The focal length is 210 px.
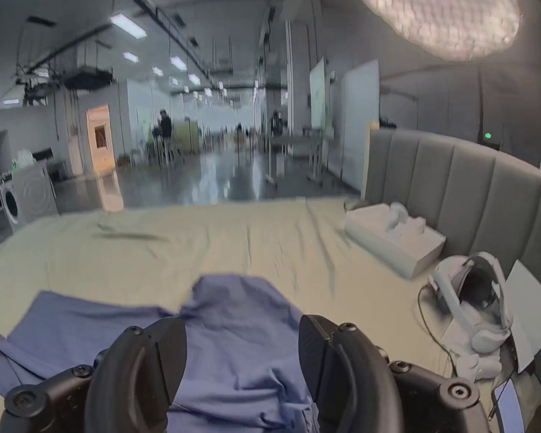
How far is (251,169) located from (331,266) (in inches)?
159.15

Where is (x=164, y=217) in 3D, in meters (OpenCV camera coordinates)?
(-0.418, 0.000, 0.765)

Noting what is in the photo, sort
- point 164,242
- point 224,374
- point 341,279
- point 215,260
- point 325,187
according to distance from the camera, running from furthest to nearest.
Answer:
point 325,187
point 164,242
point 215,260
point 341,279
point 224,374

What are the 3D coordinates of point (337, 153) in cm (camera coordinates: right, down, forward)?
(123.6, -113.9, 363.4)

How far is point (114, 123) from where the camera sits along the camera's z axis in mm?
5226

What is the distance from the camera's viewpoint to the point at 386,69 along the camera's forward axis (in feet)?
17.134

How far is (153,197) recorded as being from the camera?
9.254ft

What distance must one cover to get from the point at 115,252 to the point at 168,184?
3.263m

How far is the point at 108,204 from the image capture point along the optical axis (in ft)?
8.456

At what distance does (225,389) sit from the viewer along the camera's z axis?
22.4 centimetres

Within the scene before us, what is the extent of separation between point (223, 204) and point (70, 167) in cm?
740.0

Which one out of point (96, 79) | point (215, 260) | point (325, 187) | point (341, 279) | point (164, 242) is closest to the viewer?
point (341, 279)

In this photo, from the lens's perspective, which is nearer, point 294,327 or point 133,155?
point 294,327

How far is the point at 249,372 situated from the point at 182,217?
648 mm

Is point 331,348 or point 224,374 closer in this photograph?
point 331,348

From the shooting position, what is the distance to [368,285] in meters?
0.443

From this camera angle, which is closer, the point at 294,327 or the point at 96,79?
the point at 294,327

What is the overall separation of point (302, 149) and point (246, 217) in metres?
5.251

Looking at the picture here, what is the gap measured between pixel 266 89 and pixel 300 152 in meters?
2.702

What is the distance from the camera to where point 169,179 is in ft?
12.266

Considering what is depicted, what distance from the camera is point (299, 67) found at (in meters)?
4.861

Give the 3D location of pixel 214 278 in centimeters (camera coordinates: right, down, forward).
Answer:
(-10.3, 11.7, 37.4)

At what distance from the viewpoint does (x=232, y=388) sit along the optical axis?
8.94 inches
